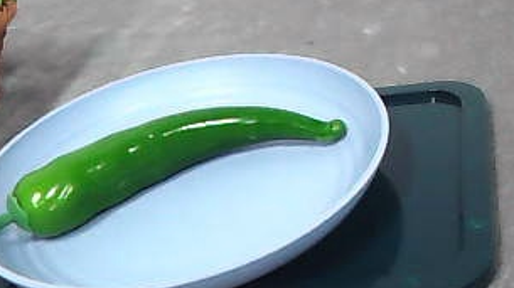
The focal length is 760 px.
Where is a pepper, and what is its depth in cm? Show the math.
Pixel: (81, 184)
Endpoints: (5, 211), (296, 113)
Apparent size = sqrt((296 - 5)**2 + (211 - 113)**2) = 307 px
Actual size ~ 14.5 cm
Depth = focal length * actual size / apparent size = 760 * 14.5 / 307 = 35.9 cm
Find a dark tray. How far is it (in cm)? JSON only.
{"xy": [415, 245], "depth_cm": 31.2}
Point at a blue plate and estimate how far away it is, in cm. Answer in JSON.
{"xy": [228, 219], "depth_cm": 34.4}
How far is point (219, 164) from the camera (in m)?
0.382
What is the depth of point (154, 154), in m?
0.366
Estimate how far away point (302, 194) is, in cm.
34.6
